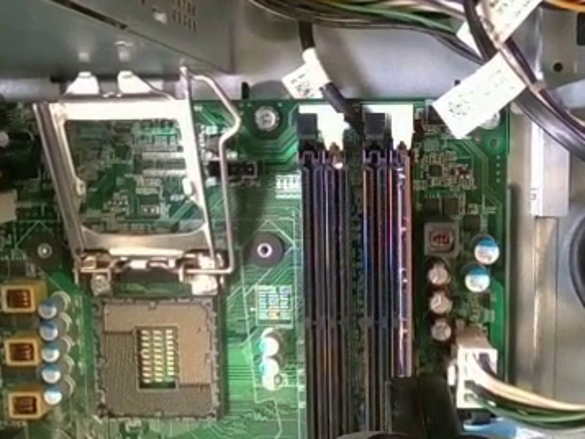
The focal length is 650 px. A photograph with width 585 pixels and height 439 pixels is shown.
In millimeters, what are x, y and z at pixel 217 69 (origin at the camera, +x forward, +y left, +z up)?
(206, 23, 47)

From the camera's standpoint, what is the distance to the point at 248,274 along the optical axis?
222 mm

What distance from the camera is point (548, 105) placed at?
7.00 inches

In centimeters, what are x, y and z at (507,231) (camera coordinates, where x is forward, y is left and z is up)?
(20.9, -7.1, -0.4)

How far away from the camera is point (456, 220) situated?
0.688ft

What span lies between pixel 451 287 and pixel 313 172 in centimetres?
5.9

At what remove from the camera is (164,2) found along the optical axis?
157 mm

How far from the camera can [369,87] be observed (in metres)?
0.216

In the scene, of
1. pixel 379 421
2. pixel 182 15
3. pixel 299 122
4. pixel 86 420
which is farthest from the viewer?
pixel 86 420

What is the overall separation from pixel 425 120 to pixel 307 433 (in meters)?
0.111

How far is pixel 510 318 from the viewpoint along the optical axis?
0.221 metres

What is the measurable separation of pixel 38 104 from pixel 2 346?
90mm

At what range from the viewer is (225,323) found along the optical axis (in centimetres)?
22.5

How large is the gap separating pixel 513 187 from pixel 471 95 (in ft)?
0.164

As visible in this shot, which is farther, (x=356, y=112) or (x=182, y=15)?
(x=356, y=112)

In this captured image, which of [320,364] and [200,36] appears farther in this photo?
[320,364]

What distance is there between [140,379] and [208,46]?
115 millimetres

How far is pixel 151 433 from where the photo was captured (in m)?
0.234

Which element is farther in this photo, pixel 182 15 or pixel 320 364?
pixel 320 364

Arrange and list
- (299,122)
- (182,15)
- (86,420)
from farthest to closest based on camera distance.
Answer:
(86,420), (299,122), (182,15)

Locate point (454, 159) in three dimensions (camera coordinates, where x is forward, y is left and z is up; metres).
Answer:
(0.207, -0.053, 0.020)

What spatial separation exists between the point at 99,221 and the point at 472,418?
0.452 feet

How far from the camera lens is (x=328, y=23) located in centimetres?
20.2
